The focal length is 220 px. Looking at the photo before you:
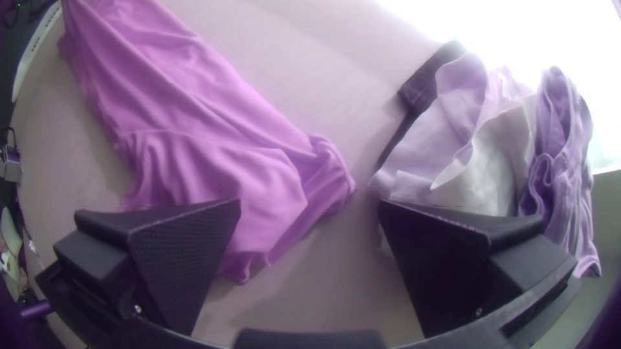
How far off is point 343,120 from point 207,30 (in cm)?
19.6

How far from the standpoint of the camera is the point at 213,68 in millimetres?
194

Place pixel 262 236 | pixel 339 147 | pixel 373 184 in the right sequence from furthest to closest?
pixel 339 147 → pixel 373 184 → pixel 262 236

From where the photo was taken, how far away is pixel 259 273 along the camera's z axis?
0.608 feet

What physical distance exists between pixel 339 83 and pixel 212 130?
13.4 centimetres

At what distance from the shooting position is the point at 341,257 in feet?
0.639

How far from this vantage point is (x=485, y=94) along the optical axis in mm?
132

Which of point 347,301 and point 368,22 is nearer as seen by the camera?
point 347,301

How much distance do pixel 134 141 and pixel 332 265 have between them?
0.225 m

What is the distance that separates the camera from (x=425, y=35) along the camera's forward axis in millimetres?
249

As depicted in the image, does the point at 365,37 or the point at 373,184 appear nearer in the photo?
the point at 373,184

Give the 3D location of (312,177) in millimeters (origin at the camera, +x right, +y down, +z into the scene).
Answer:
(1, 23, 175)

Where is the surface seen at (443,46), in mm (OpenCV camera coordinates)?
(183, -142, 245)

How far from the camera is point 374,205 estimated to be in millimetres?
206

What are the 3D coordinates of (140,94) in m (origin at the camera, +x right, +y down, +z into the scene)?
(-0.176, -0.056, 0.174)

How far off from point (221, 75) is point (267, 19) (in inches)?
3.85

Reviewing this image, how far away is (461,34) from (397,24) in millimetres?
127

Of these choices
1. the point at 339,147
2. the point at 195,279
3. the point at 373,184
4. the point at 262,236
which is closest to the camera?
the point at 195,279

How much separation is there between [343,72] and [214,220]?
0.646 feet

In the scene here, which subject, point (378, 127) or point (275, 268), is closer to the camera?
point (275, 268)

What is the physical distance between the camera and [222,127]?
17.4 centimetres

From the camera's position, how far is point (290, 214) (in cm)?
15.6

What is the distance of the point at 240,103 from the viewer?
0.186 metres
